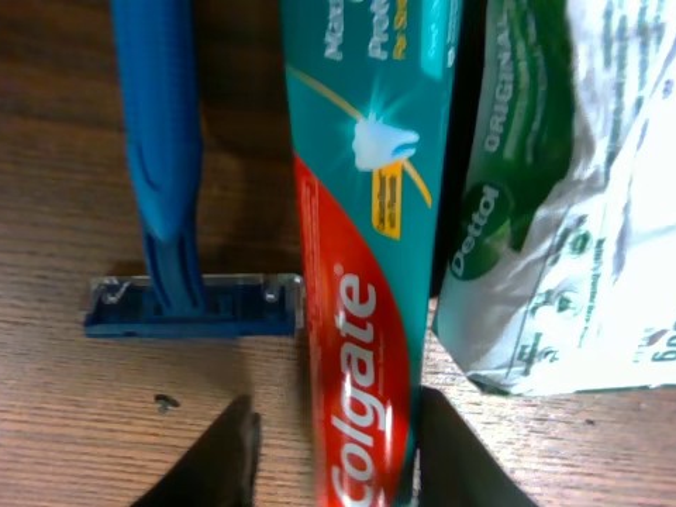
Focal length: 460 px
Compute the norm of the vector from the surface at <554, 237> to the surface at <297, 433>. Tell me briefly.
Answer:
3 inches or so.
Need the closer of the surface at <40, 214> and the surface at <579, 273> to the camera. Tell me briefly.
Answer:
The surface at <579, 273>, it seems.
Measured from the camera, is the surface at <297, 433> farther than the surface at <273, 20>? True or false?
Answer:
True.
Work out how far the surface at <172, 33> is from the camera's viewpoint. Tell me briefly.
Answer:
3 inches or so.
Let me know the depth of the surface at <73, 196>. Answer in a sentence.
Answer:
The depth is 3 inches.
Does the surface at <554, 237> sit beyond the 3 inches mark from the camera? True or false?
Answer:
False.
